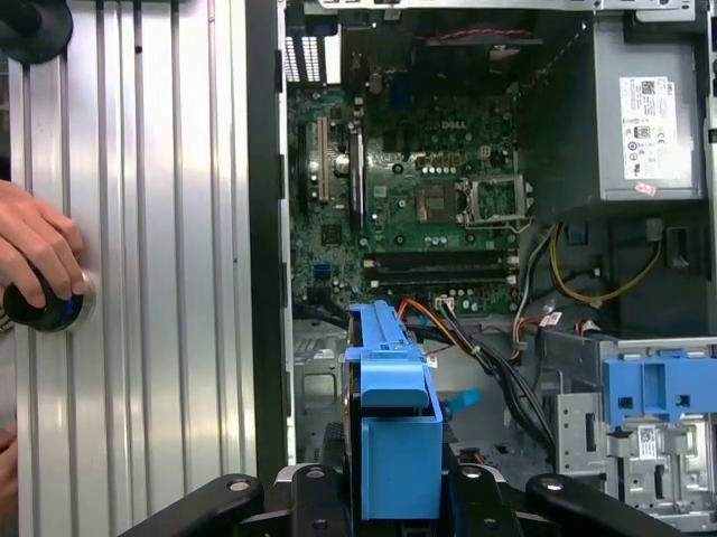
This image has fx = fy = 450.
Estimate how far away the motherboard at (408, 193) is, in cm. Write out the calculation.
Physical size ≈ 20.6 cm
Endpoints: (408, 102), (408, 297)
Size in pixels = 297 − 102 = 195 px
Depth = focal length × physical size / size in pixels = 450 × 20.6 / 195 = 47.5 cm
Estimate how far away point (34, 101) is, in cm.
47.6
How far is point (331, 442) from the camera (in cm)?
14.2
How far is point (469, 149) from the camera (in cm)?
47.0
